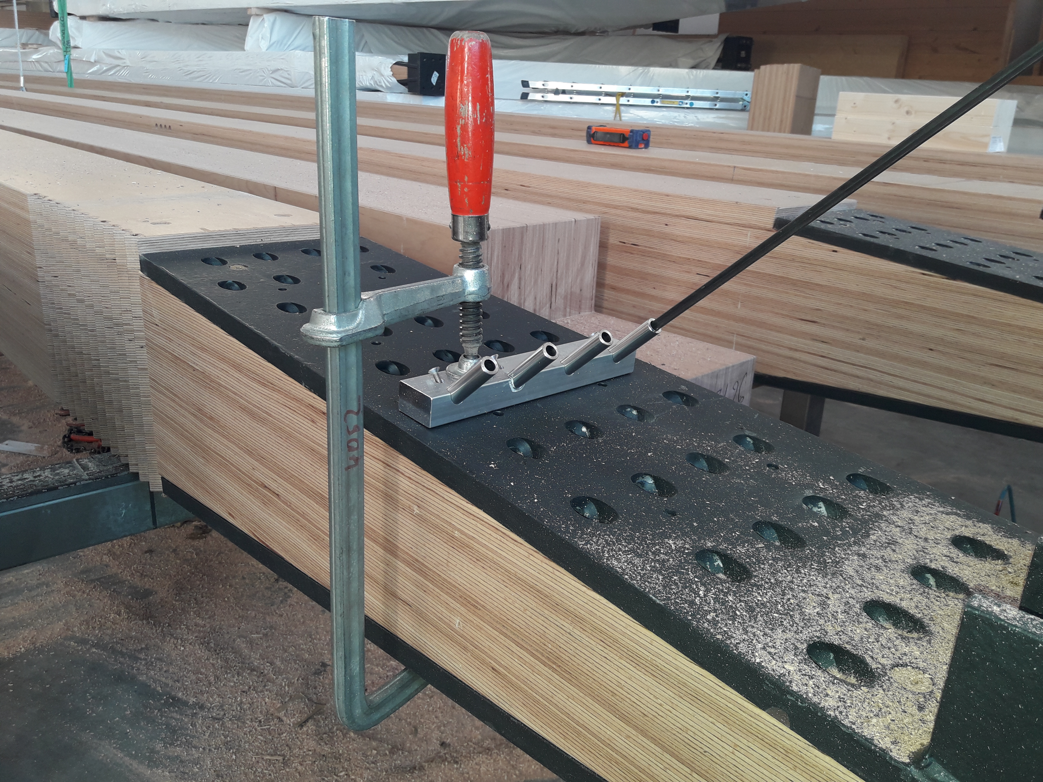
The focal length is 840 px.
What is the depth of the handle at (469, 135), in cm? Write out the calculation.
Edge pixels: (469, 31), (469, 216)
Real size ~ 12.6 cm
Size in pixels = 216 - 31 = 185 px
Depth = focal length * real size / size in pixels = 840 * 12.6 / 185 = 57.2 cm
